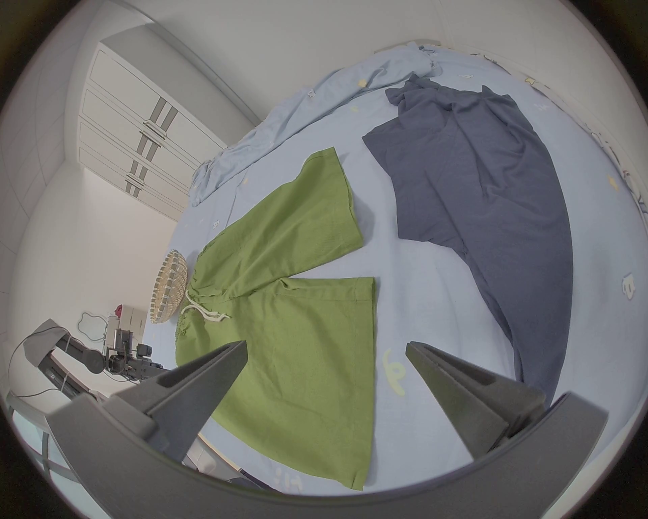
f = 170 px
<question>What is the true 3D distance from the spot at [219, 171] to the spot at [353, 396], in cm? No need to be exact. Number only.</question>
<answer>99</answer>
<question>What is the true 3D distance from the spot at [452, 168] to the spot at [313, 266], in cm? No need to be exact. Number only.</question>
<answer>25</answer>
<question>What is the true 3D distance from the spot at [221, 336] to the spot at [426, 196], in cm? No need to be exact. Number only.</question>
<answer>42</answer>
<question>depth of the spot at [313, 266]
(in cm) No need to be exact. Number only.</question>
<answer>26</answer>
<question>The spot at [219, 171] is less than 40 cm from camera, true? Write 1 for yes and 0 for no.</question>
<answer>0</answer>
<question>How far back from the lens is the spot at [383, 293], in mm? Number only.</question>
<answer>196</answer>
